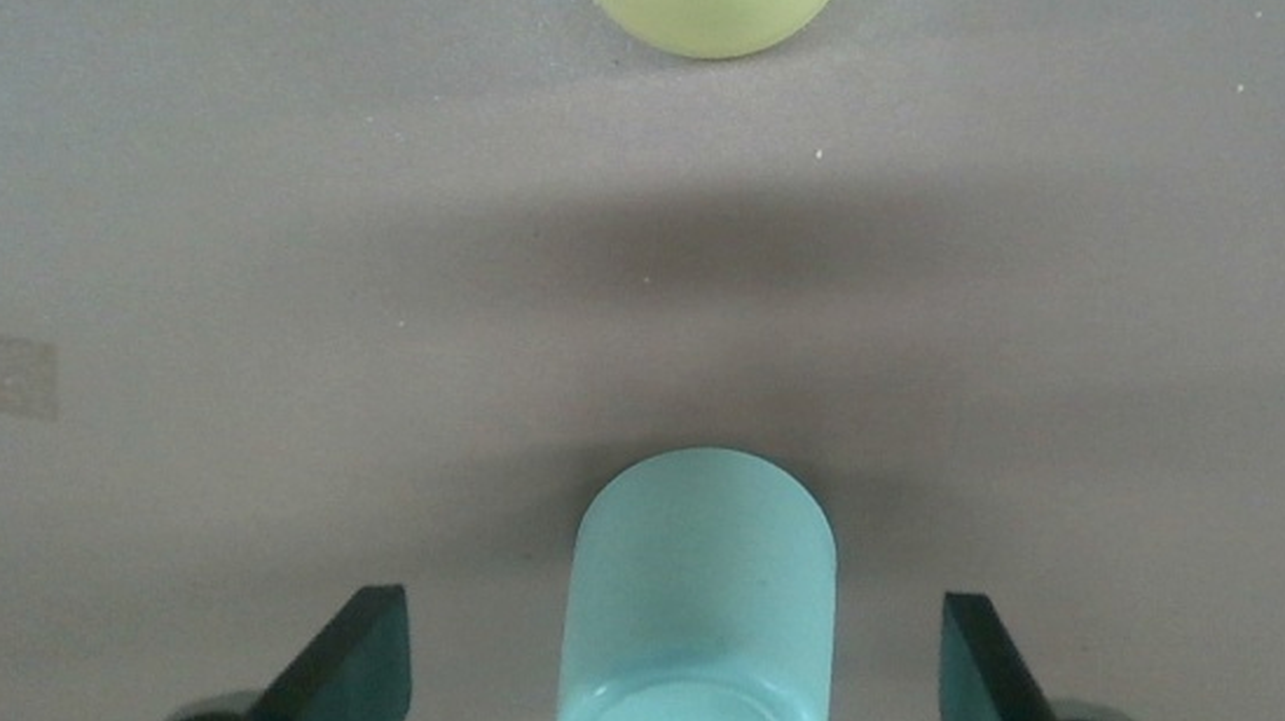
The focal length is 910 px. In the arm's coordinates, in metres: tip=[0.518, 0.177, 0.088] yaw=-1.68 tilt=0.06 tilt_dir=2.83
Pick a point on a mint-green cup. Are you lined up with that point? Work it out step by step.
Mint-green cup: pixel (703, 574)
Spot straight below the gripper: (704, 449)
Offset right in the picture ~ 0.002 m
Offset up in the picture ~ -0.010 m
Picture right, in the arm's axes = (cos(yaw), sin(yaw)) = (cos(-1.68), sin(-1.68)) = (-0.109, -0.994)
Picture up, in the arm's axes = (-sin(yaw), cos(yaw)) = (0.994, -0.109)
Move = offset right * picture right + offset up * picture up = 0.002 * (-0.109, -0.994) + (-0.010) * (0.994, -0.109) = (-0.010, -0.001) m
Target = tip + move = (0.518, 0.177) + (-0.010, -0.001) = (0.508, 0.176) m
Distance to move = sqrt((-0.010)**2 + (-0.001)**2) = 0.010 m
Lined up (within 0.02 m)? 0.010 < 0.02, so yes
